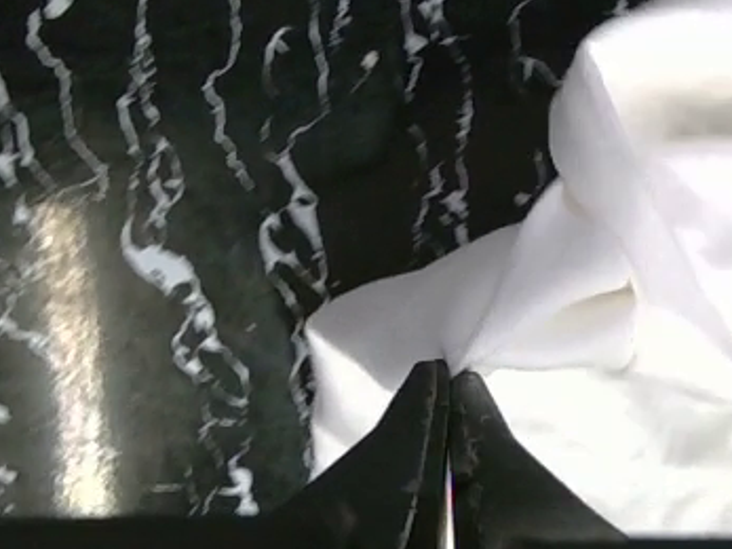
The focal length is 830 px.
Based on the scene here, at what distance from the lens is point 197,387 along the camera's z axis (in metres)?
0.36

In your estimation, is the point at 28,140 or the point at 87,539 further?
the point at 28,140

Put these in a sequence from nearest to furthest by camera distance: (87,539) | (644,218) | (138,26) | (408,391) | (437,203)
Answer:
(87,539)
(408,391)
(644,218)
(138,26)
(437,203)

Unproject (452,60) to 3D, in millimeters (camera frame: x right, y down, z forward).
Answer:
(38, -93, 356)

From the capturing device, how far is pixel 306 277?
1.177 feet

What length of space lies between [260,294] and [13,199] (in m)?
0.10

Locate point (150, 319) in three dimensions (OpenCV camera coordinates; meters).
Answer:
(-0.088, 0.019, 0.352)

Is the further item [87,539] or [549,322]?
[549,322]

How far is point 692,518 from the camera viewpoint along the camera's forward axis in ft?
1.27

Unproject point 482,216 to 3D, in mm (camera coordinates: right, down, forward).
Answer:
(53, -26, 367)

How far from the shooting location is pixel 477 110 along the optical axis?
0.36 m

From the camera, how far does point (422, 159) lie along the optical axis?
0.36m

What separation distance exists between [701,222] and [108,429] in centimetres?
25.2

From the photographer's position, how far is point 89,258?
345 mm

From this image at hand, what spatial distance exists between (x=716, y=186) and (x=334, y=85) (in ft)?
0.57

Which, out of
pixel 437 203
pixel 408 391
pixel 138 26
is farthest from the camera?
pixel 437 203

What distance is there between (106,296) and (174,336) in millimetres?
31

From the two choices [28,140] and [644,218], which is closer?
[644,218]

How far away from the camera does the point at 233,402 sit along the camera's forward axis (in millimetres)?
361

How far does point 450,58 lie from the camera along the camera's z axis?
13.99 inches

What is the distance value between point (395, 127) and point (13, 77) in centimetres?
15.0

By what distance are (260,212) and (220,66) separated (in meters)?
0.06

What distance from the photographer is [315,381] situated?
355 millimetres
